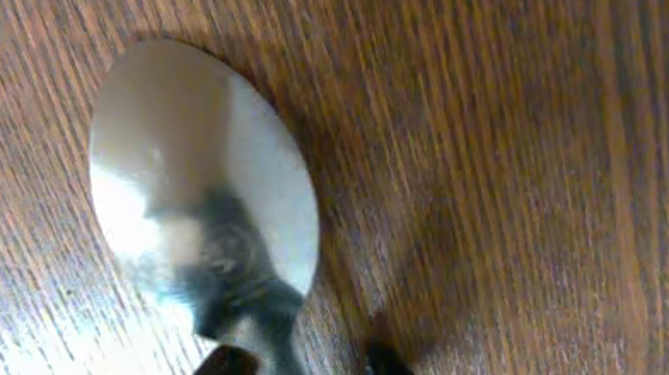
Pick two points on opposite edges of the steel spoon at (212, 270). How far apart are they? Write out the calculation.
Real size ~ 3.0 cm
Opposite edges: (139, 285), (318, 249)
Size in the image = sqrt((318 - 139)**2 + (285 - 249)**2) = 183 px
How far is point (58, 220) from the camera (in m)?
0.088
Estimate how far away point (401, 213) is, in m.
0.086
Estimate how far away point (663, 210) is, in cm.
8.5
